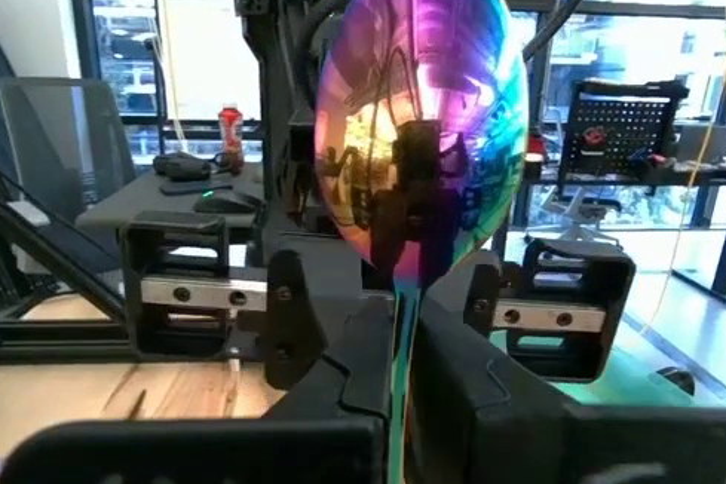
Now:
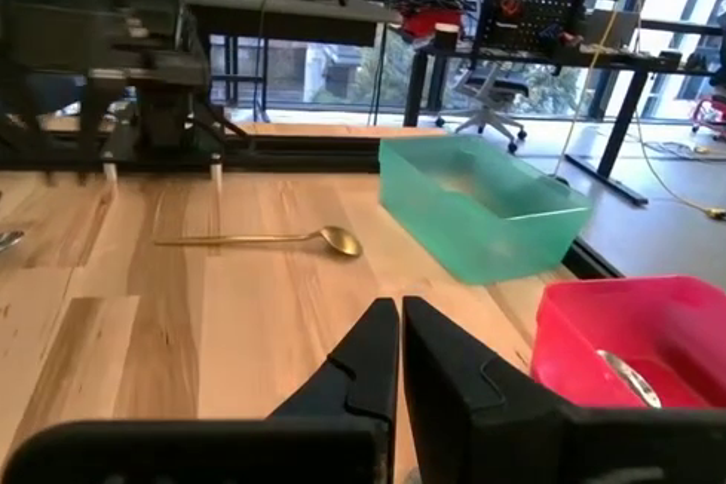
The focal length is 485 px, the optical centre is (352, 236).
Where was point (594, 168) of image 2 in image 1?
[708, 284]
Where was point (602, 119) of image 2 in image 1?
[708, 227]
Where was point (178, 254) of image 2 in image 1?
hidden
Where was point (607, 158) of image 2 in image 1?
[722, 273]
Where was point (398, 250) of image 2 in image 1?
hidden
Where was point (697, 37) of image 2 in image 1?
out of view
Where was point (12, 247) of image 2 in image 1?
hidden
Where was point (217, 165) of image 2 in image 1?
hidden
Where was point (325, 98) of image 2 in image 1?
hidden
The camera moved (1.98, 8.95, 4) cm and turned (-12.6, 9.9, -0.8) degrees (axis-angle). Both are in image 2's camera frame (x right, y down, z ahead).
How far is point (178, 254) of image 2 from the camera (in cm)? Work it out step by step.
Same point in image 1: hidden, so can't triangulate
Estimated depth ≈ 39.6 cm
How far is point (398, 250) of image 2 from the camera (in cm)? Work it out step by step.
Same point in image 1: hidden, so can't triangulate
Estimated depth ≈ 44.1 cm
